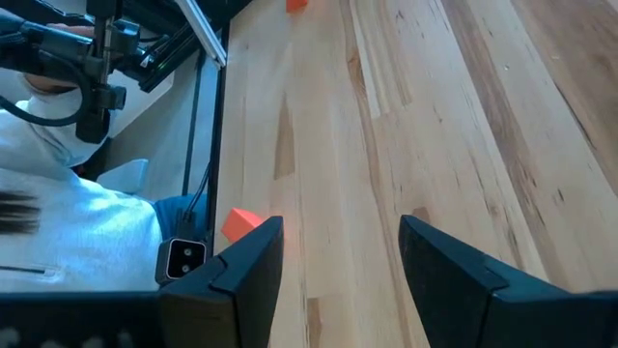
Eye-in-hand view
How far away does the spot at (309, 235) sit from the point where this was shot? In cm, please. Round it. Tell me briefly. The range from the camera to the spot at (309, 235) is 29 centimetres.
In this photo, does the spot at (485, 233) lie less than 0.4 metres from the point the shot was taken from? yes
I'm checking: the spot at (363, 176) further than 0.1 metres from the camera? yes
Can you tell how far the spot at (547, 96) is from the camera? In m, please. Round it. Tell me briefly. Measured from the camera, the spot at (547, 96) is 0.21 metres away.
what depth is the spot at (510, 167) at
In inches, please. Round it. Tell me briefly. From where the picture was taken, the spot at (510, 167) is about 8 inches away.
